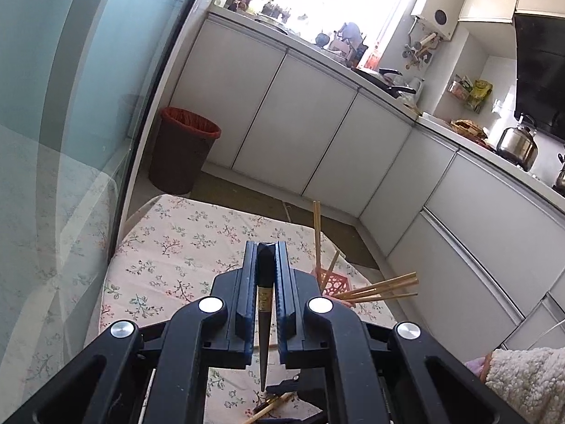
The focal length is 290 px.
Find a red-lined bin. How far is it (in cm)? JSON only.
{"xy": [187, 147], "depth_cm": 104.8}
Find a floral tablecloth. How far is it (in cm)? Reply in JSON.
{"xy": [176, 262], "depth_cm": 47.3}
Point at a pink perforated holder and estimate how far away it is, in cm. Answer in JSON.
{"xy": [334, 285], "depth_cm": 48.3}
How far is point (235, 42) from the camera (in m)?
1.151
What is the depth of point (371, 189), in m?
1.559
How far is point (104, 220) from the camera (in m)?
0.360
